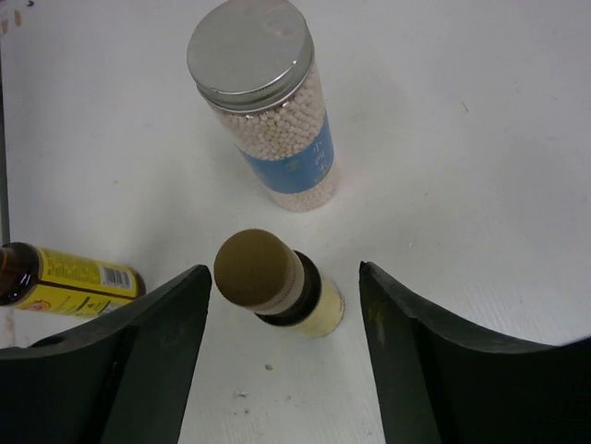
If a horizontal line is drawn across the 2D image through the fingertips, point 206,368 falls below it.
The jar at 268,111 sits 7.3 centimeters from the gripper's fingertips.
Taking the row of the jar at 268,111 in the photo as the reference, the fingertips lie below it.
